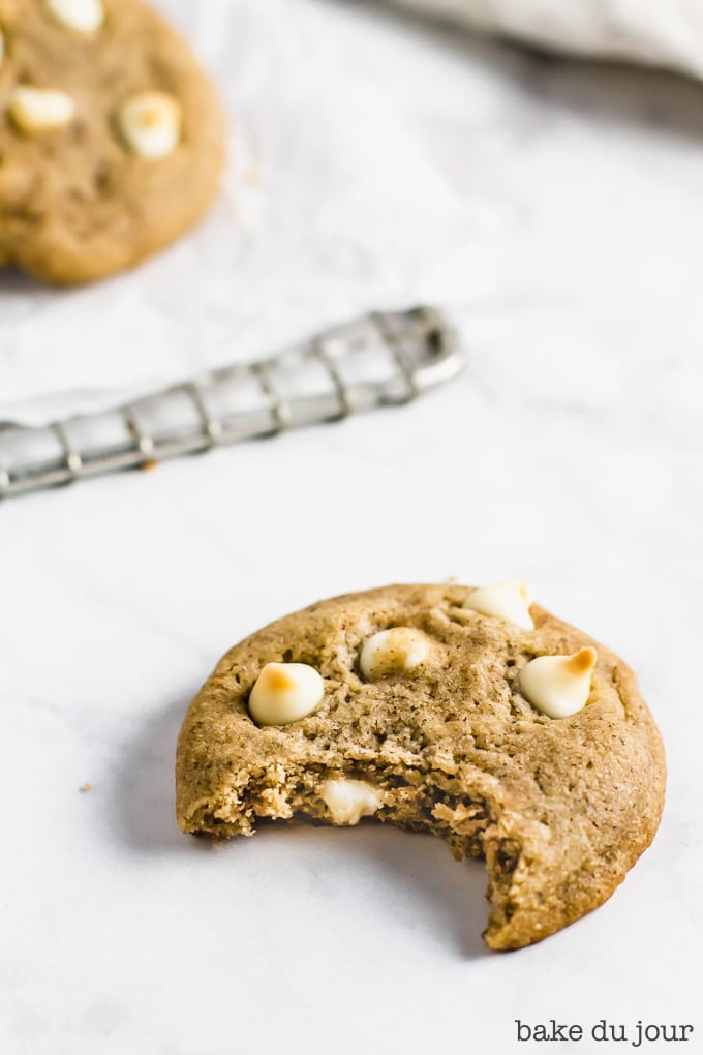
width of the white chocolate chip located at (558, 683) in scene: 10 mm
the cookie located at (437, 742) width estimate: 71 mm
